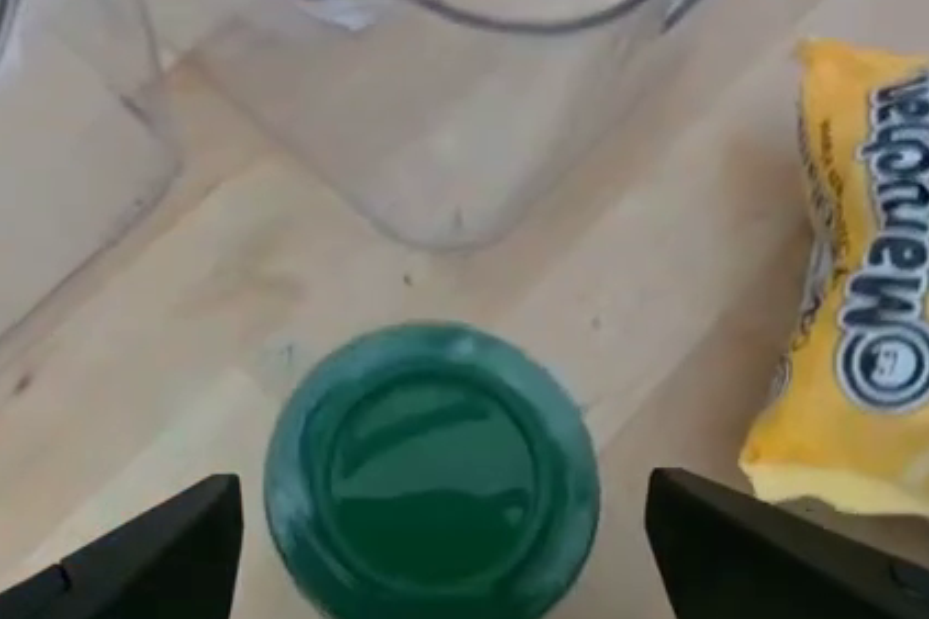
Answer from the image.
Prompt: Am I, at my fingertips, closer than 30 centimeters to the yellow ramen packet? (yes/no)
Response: Yes

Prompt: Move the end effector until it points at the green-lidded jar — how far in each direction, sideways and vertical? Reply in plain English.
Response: To point right at the green-lidded jar, I need to shift 0.3 centimeters to the left and 1.0 centimeters up.

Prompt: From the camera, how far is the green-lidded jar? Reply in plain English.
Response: The picture puts the green-lidded jar at a depth of 9.1 centimeters.

